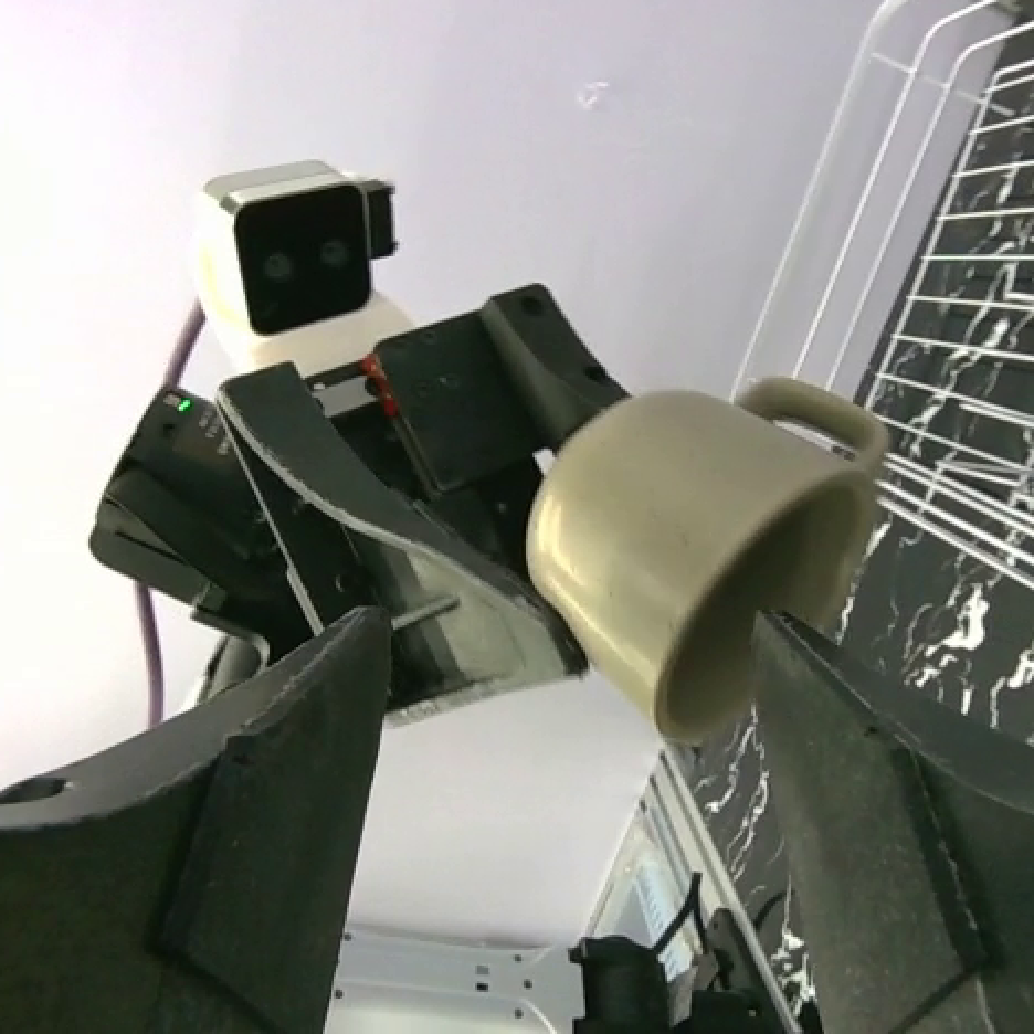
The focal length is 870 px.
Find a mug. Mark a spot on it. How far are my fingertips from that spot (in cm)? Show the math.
Where the fingertips would meet: pixel (568, 626), depth ≈ 14.9 cm
Mug: pixel (690, 515), depth ≈ 15.2 cm
Forward = object depth − fingertip depth = 15.2 − 14.9 = 0.3 cm
Right of the fingertips ≈ 2.1 cm
Down from the fingertips ≈ -1.9 cm
Distance = √(forward² + right² + down²) = √(0.3² + 2.1² + (-1.9)²) = 2.8 cm
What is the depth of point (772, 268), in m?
0.734
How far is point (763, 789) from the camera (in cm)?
68.8
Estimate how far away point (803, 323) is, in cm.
75.4
